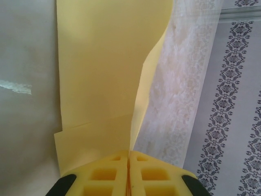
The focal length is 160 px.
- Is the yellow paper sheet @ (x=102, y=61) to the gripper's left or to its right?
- Left.
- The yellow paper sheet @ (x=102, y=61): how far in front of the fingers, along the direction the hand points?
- 0.040 meters.
